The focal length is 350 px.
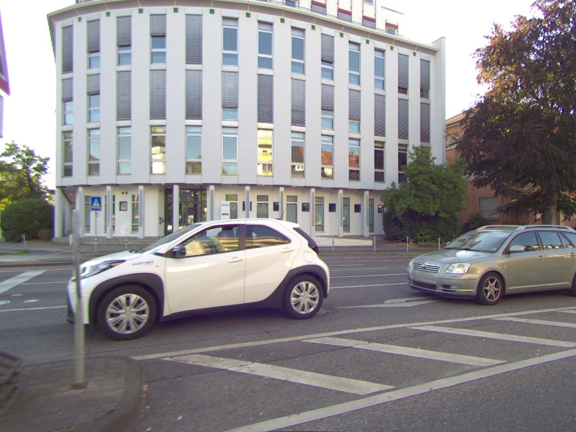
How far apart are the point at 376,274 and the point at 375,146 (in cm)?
1981

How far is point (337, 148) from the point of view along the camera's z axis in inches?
1054

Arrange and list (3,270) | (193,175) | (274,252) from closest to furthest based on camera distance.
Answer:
(274,252) → (3,270) → (193,175)

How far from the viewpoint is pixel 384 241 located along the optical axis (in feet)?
87.8

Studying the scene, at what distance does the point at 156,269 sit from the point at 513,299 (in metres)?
6.65

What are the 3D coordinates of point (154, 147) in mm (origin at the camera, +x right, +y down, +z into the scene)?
(-9725, -4829, 26408)

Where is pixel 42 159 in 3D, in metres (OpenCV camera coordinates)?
(-29.56, -6.53, 43.97)

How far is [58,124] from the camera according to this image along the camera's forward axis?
26161 millimetres

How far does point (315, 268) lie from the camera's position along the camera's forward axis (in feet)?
17.9

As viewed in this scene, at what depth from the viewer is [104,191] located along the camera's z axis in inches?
978

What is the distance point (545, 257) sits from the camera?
7.10 m

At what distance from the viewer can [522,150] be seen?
22204 millimetres

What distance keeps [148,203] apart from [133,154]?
342cm

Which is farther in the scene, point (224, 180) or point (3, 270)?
point (224, 180)

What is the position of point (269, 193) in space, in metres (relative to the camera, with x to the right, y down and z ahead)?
(-1.36, -1.59, 26.34)

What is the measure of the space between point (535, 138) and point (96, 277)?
26.1m

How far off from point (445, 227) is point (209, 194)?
16.8 m

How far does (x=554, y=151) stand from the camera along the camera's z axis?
69.6 ft

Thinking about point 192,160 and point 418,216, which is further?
point 192,160

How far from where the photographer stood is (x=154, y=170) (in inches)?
956

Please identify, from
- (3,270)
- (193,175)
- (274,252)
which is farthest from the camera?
(193,175)

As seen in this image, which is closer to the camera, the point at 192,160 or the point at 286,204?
the point at 286,204

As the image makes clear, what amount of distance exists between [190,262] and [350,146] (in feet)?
89.0
